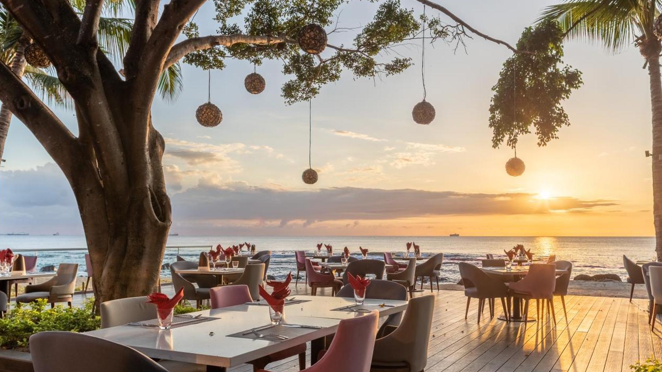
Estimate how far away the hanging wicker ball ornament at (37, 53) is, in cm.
529.7
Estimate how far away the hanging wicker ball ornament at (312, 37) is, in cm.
466.0
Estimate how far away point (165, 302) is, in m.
2.617
